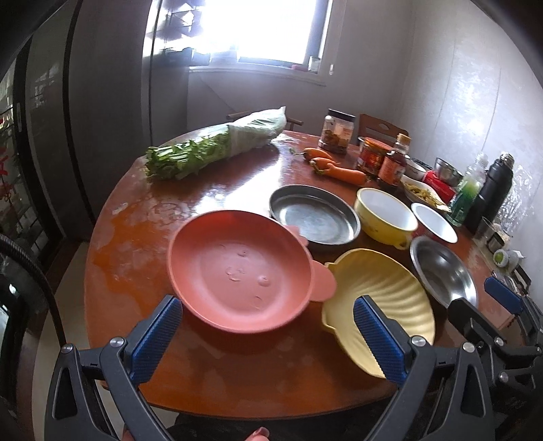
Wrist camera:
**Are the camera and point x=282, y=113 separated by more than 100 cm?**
No.

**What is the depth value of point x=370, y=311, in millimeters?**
Approximately 91 mm.

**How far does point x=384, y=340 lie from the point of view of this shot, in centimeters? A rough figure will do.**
Approximately 7 cm.

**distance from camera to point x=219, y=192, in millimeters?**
Approximately 325 mm.

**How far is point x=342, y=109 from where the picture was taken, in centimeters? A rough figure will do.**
Approximately 124 cm.

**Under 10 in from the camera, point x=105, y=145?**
No.

